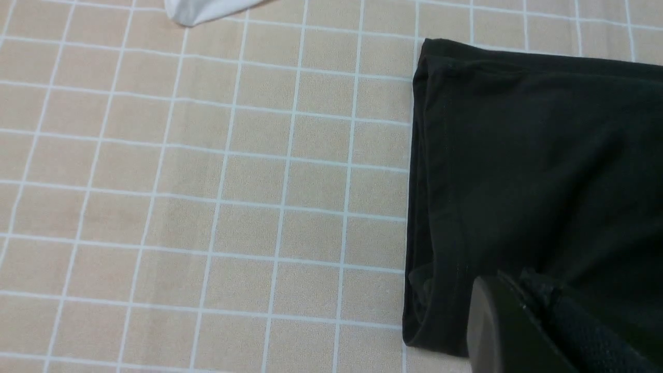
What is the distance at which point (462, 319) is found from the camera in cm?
32.1

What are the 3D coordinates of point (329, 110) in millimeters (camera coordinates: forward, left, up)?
(371, 3, 65)

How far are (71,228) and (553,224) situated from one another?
34.7 centimetres

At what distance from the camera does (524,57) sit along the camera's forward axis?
1.244 ft

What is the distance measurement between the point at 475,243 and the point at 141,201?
24.3cm

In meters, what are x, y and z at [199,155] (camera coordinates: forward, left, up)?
(0.357, 0.102, 0.028)

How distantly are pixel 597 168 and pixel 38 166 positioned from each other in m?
0.42

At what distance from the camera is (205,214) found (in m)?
0.35

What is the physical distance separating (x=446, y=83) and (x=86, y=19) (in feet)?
0.97

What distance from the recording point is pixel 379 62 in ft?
1.26

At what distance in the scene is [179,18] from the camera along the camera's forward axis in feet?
1.26

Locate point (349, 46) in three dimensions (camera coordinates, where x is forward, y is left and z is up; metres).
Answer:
(0.387, -0.014, 0.120)

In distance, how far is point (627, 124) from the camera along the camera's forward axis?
14.24 inches

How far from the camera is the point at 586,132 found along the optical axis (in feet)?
1.17

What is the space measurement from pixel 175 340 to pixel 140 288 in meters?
0.04

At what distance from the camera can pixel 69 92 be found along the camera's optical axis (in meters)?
0.37

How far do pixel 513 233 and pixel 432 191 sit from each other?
0.208 ft

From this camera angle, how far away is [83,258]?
1.096 feet
